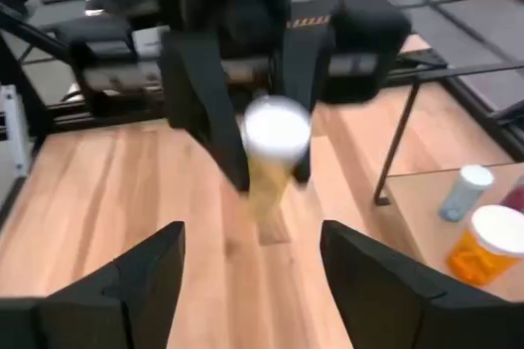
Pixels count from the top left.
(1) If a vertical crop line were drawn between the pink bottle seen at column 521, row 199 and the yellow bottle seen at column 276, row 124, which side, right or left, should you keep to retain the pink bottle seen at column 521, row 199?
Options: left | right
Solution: right
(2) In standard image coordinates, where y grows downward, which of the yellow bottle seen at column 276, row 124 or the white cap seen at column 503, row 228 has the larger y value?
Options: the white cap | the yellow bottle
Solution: the white cap
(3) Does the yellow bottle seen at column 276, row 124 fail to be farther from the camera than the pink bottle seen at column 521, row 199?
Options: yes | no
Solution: yes
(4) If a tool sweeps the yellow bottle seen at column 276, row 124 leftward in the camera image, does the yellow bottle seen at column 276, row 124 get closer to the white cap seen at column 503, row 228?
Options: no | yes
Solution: no
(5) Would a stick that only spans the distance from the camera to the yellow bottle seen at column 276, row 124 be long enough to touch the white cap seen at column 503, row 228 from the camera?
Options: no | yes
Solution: no
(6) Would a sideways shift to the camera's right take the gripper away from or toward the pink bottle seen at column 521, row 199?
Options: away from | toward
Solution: toward
